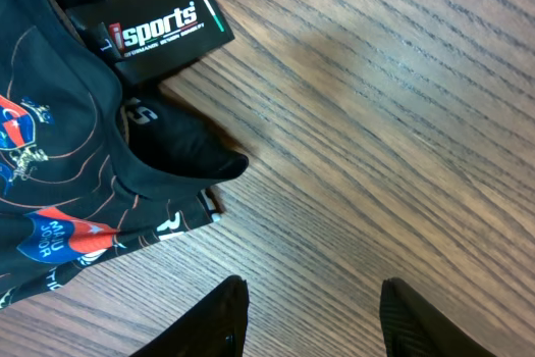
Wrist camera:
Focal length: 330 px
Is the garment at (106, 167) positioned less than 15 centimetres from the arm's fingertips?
Yes
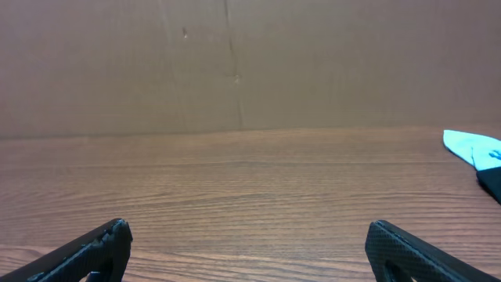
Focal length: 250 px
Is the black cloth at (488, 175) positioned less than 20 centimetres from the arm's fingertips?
No
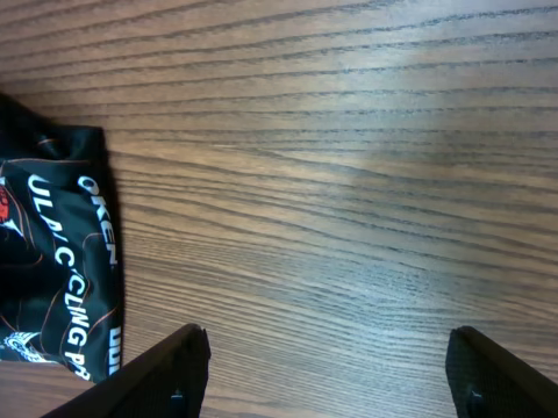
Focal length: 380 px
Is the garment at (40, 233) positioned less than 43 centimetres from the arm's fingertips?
Yes
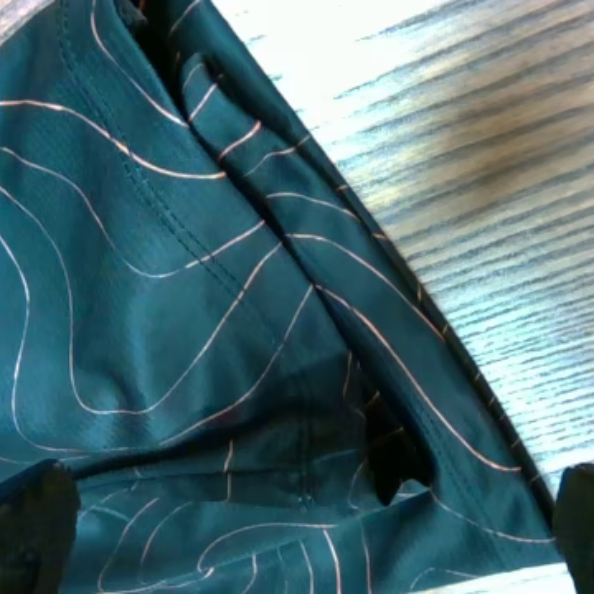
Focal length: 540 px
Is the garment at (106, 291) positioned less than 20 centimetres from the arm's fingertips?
Yes
